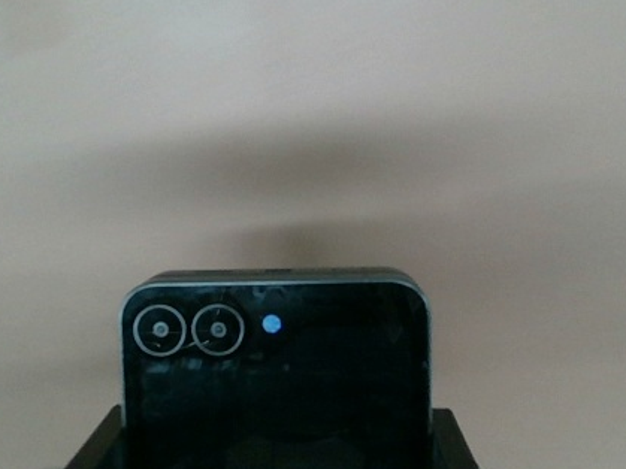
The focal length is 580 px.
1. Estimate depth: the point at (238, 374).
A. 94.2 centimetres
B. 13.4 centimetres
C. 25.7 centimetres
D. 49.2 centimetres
B. 13.4 centimetres
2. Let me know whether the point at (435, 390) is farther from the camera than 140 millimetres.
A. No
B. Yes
B. Yes
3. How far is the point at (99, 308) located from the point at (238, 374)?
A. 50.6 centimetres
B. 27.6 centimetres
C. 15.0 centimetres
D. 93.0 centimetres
C. 15.0 centimetres
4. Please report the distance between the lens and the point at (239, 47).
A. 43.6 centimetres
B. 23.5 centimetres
B. 23.5 centimetres
